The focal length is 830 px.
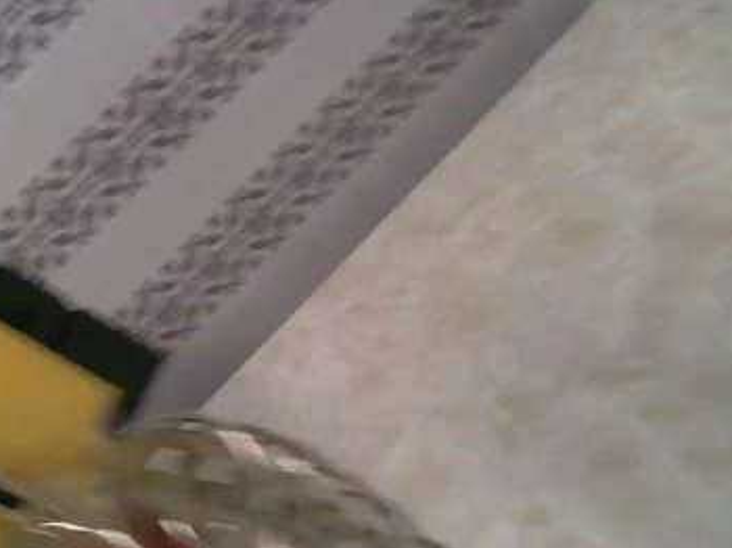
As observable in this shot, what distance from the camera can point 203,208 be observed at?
0.749 m

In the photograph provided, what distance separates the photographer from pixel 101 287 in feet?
2.378

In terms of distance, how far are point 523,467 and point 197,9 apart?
0.469 meters

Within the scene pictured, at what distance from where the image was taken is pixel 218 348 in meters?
0.788

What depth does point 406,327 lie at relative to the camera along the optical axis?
63.3 cm

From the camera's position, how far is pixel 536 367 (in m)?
0.522

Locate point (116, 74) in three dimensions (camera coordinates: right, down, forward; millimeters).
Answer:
(-209, -166, 688)

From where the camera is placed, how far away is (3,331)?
0.415ft

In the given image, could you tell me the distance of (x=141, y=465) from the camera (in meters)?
0.109

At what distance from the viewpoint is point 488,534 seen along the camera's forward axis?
1.481 ft

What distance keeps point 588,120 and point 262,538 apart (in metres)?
0.627

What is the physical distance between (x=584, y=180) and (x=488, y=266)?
94 mm

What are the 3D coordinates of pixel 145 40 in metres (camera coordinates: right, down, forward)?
(-0.185, -0.194, 0.692)

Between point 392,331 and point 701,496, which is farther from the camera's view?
point 392,331

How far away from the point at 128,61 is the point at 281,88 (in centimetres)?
13.8

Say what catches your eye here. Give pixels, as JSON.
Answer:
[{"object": "blurred grey keyring", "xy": [270, 509]}]

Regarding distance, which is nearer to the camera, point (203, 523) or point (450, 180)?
point (203, 523)

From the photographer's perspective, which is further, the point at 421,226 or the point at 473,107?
the point at 473,107
